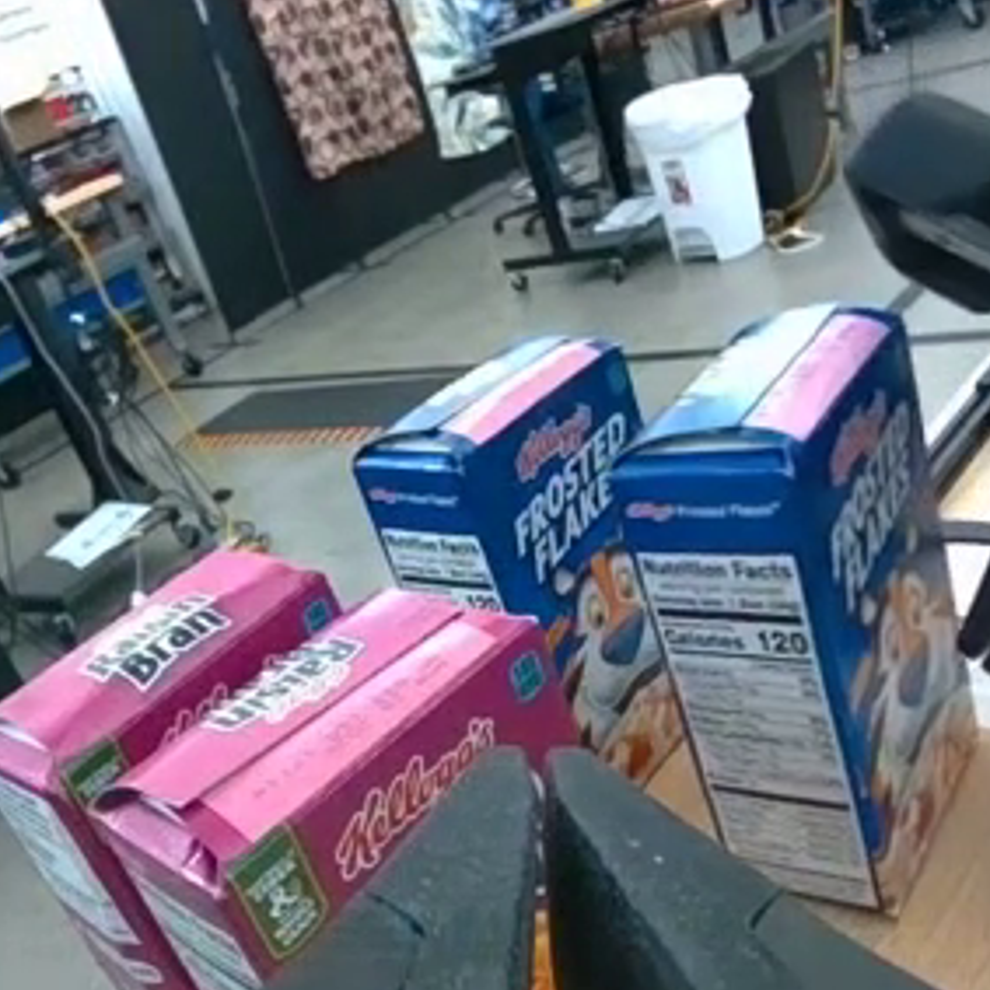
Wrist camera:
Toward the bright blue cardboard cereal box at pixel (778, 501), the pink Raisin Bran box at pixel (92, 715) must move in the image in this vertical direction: up.
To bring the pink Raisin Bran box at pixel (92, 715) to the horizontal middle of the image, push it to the right.
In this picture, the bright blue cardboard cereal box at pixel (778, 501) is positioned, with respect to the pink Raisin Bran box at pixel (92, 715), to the right.
